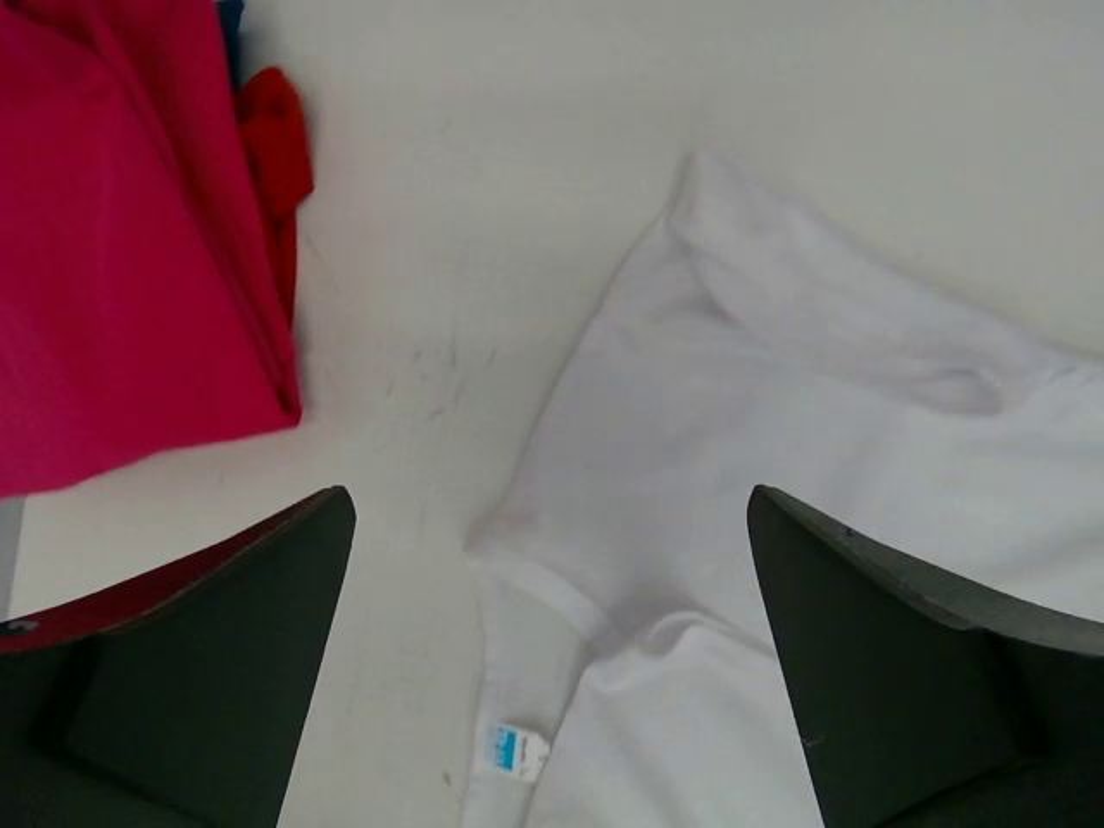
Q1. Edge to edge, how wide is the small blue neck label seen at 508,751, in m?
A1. 0.028 meters.

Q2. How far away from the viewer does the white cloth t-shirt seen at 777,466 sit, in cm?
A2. 29.1 centimeters.

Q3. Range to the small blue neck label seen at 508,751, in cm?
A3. 31.8 centimeters.

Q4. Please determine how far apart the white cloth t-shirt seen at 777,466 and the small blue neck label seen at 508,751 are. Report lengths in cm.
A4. 18.2 centimeters.

